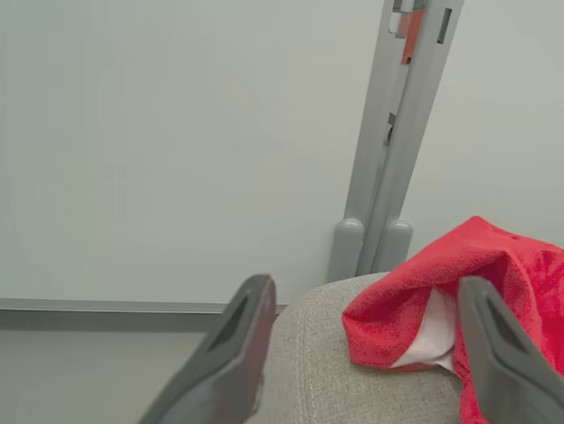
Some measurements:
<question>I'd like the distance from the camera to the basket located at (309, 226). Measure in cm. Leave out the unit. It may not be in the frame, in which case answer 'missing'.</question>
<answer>missing</answer>
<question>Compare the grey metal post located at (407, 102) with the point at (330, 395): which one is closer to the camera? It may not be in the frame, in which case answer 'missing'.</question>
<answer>point at (330, 395)</answer>
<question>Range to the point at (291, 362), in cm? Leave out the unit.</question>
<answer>29.8</answer>
